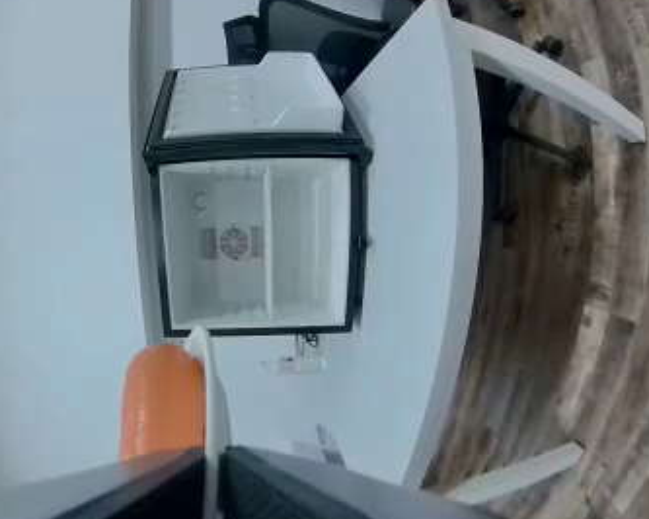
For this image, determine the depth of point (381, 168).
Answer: 643 millimeters
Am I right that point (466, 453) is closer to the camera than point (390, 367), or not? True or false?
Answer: False
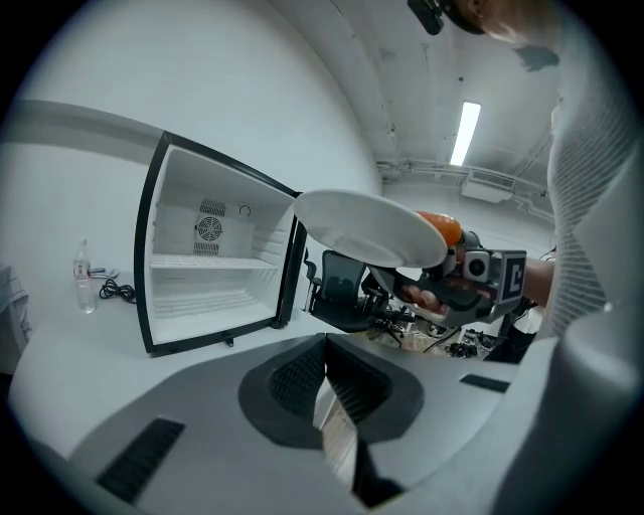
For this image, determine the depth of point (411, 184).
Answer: 2939 millimeters
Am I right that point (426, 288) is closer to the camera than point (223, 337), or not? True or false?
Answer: True
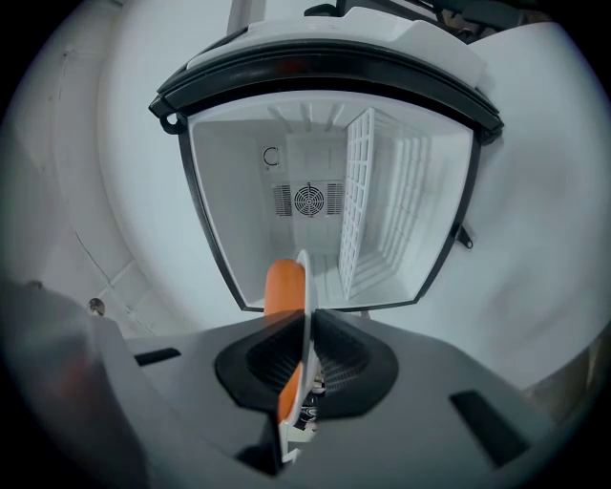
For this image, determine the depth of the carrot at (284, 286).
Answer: 133 millimeters
